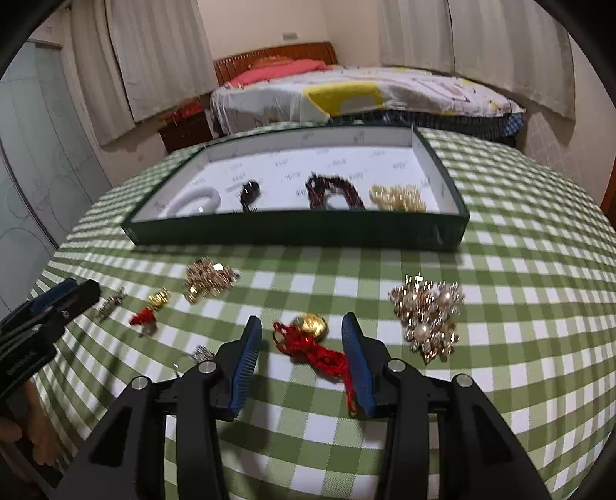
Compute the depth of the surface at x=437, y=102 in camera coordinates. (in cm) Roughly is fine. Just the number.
54
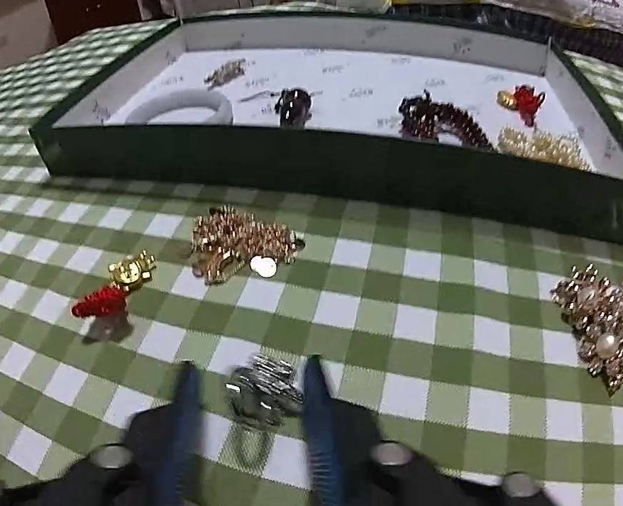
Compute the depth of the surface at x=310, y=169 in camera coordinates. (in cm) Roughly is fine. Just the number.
19
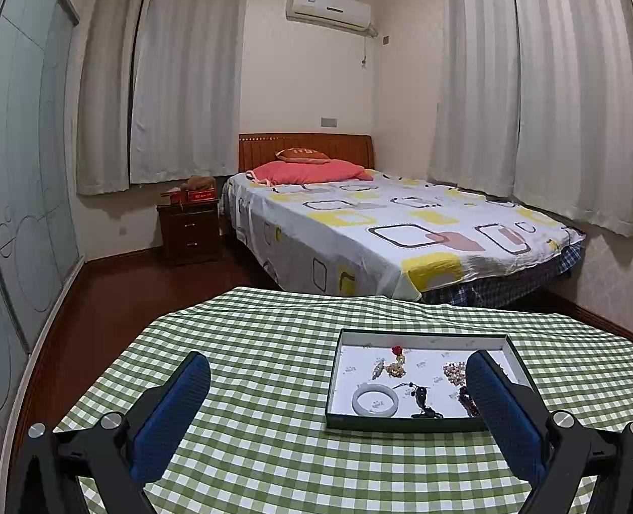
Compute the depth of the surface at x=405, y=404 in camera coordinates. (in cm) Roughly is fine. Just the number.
42
